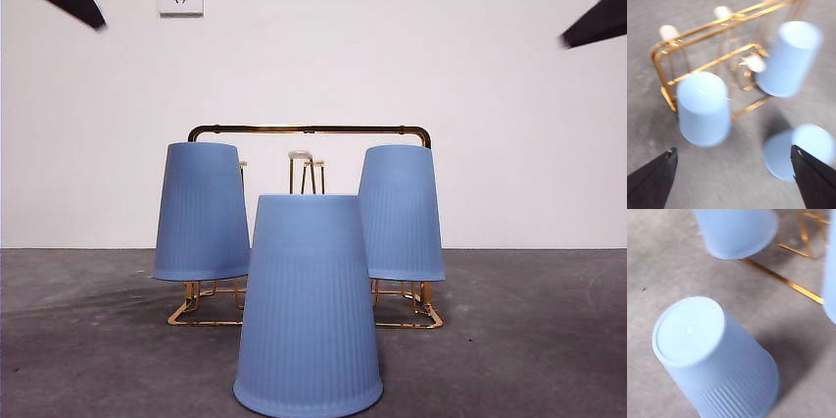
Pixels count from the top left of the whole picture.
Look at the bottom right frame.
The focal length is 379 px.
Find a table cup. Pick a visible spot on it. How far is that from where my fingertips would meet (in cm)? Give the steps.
Where the fingertips would meet: pixel (764, 372), depth ≈ 12.3 cm
Table cup: pixel (716, 362), depth ≈ 25.9 cm
Ahead = object depth - fingertip depth = 25.9 - 12.3 = 13.6 cm
Right of the fingertips ≈ -3.1 cm
Down from the fingertips ≈ 2.6 cm
Total distance = √(ahead² + right² + down²) = √(13.6² + (-3.1)² + 2.6²) = 14.2 cm
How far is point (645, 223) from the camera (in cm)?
53.0
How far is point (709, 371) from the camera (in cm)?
26.0
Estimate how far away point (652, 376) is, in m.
0.38
